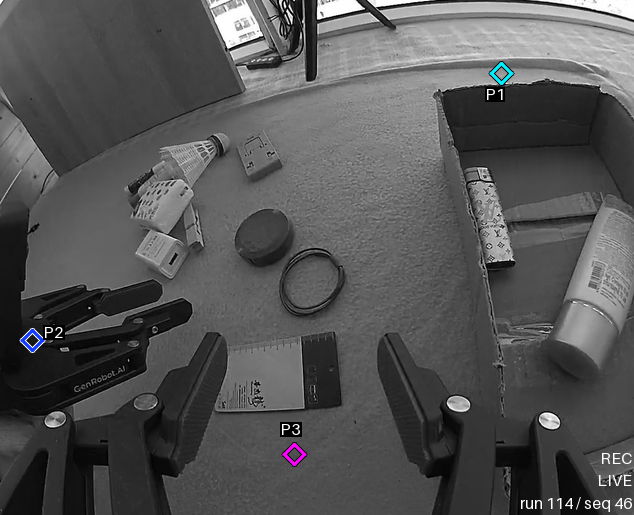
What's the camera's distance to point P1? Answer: 29.6 cm.
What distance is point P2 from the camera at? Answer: 13.3 cm.
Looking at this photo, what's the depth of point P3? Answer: 17.8 cm.
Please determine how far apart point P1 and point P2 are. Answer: 49.9 cm.
